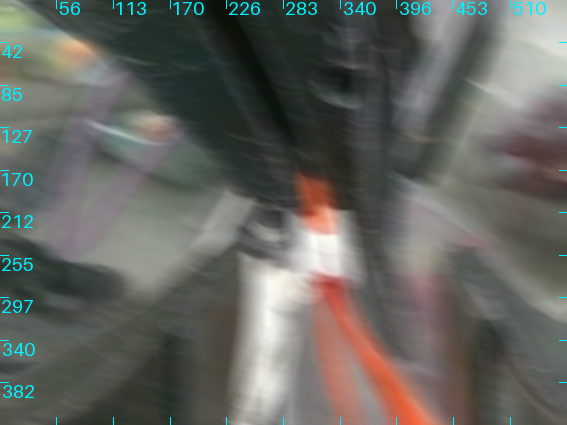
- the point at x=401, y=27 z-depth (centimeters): 20
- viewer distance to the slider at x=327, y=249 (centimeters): 16
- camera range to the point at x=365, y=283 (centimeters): 19
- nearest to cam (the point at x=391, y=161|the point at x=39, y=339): point at x=391, y=161
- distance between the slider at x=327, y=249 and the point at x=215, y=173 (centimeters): 41
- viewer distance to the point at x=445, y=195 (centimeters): 50
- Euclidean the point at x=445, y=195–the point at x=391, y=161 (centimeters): 30
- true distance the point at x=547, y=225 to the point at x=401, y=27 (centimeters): 26
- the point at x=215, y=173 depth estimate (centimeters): 56
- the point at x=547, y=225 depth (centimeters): 43
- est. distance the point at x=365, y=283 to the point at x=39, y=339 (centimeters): 39
